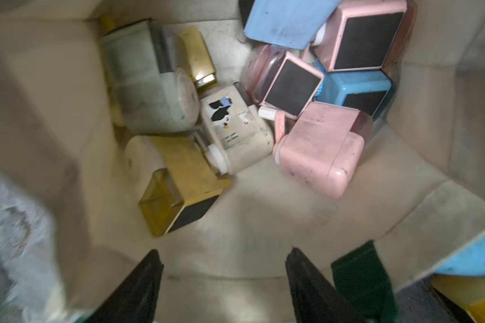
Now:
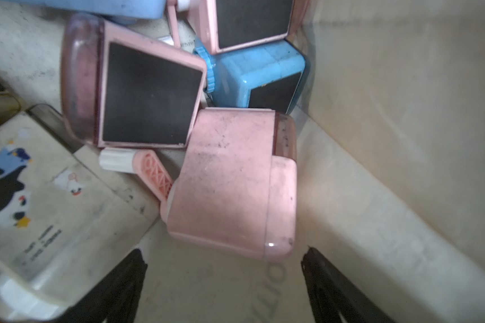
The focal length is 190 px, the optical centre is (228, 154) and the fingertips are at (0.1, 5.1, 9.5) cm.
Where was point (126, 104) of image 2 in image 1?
[280, 87]
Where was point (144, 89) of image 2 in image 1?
[290, 82]
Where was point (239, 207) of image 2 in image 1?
[321, 150]
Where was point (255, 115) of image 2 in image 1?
[346, 110]
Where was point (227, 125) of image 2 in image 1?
[326, 111]
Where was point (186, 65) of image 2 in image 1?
[314, 75]
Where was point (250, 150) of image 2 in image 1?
[336, 126]
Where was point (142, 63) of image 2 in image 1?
[295, 70]
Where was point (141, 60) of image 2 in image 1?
[295, 69]
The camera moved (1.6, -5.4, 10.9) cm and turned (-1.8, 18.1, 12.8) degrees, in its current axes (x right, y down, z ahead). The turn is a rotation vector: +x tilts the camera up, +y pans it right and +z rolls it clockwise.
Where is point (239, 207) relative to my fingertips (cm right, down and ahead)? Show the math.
In image 1: (321, 150)
Lens distortion: small
Without the rotation = (321, 150) rotated by (1.8, -18.1, -12.8) degrees = (252, 132)
Disparity in y = 132 − 207 = -75 px
Pixels from centre = 132 − 154 = -22 px
Depth = (focal length × move down − pixels from centre × move ahead) / disparity = (190 × (-5.4) − (-22) × 10.9) / (-75) = (-1026 − (-239.8)) / (-75) = -786.2 / (-75) = 10.5 cm
Right of the camera ≈ 0.7 cm
Down from the camera ≈ 2.8 cm
From the fingertips = (right, down, depth) − fingertips = (0.7, 2.8, 10.5) − (0.1, 5.1, 9.5) = (0.6, -2.3, 1.0) cm
Between the fingers? no
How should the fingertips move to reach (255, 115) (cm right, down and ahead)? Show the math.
In image 1: (346, 110)
Lens distortion: small, but non-square pixels can throw off triangulation
Estimated depth ≈ 12.8 cm
Right of the camera ≈ 1.9 cm
Down from the camera ≈ -2.4 cm
From the fingertips = (right, down, depth) − fingertips = (1.9, -2.4, 12.8) − (0.1, 5.1, 9.5) = (1.8, -7.5, 3.3) cm
Between the fingers? no
